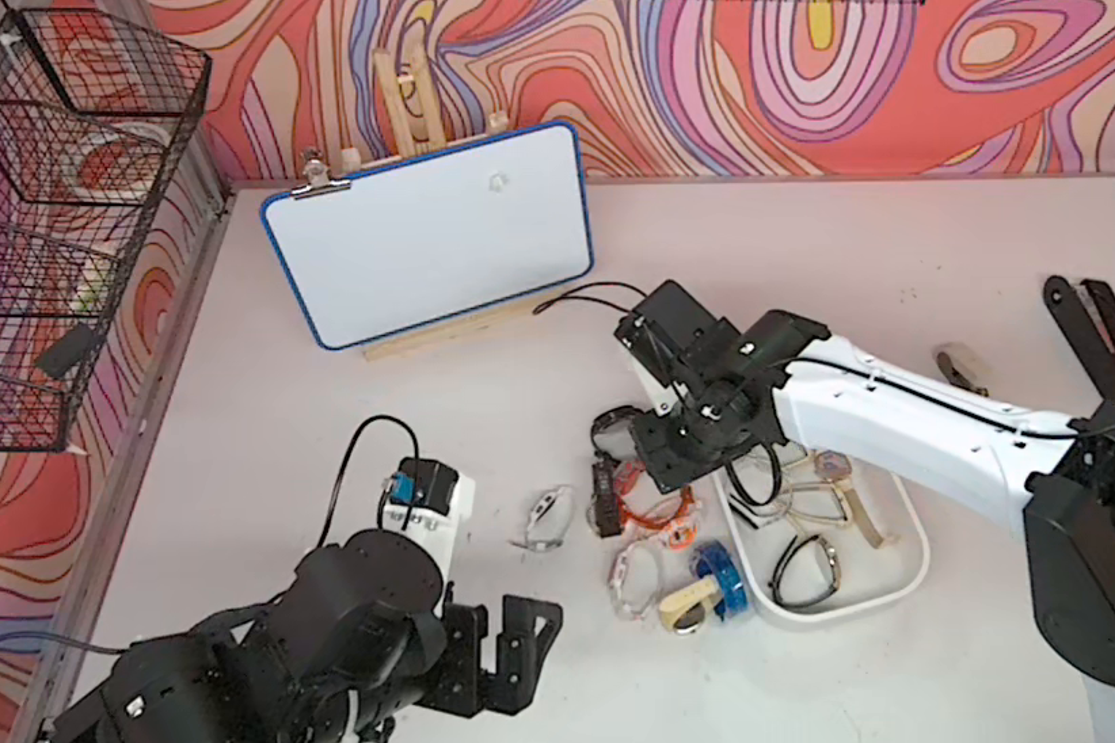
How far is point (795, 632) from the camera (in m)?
0.878
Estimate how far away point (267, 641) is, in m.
0.496
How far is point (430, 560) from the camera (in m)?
0.536
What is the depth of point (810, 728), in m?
0.828
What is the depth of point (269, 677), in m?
0.492
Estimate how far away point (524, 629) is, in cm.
60.3
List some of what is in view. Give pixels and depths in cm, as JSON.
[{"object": "white pink kids watch", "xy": [631, 576], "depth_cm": 90.5}, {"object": "dark brown leather watch", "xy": [605, 498], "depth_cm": 90.6}, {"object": "blue framed whiteboard", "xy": [426, 239], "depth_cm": 91.2}]
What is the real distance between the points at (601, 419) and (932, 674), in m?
0.374
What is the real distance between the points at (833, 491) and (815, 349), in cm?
33.3
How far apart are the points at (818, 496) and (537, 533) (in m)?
0.268
